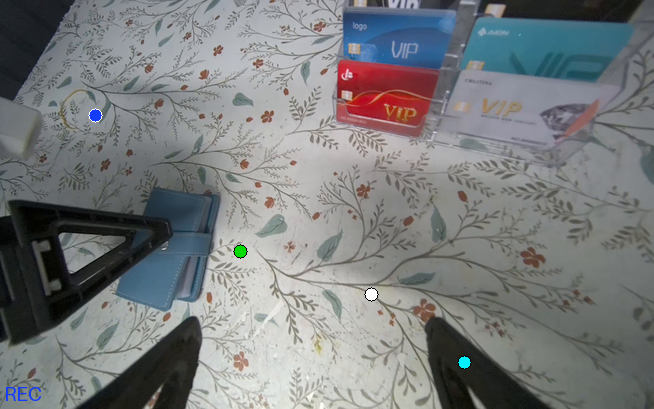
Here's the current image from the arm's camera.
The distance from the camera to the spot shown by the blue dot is 34 cm.
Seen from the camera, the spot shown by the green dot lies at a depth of 23 cm.
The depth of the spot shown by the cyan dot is 7 cm.
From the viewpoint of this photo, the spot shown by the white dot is 20 cm away.
